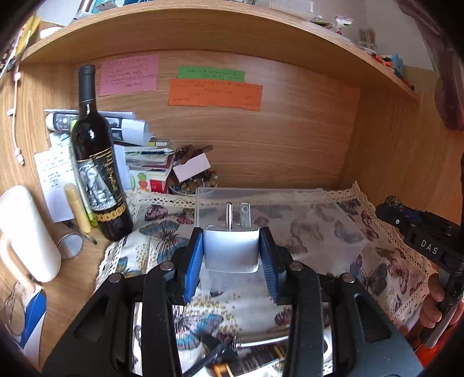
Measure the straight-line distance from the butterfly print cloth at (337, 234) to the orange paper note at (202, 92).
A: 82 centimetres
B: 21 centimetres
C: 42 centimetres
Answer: C: 42 centimetres
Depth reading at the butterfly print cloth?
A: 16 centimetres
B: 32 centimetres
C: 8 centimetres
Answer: B: 32 centimetres
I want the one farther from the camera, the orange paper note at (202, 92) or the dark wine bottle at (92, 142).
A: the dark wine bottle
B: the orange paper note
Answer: B: the orange paper note
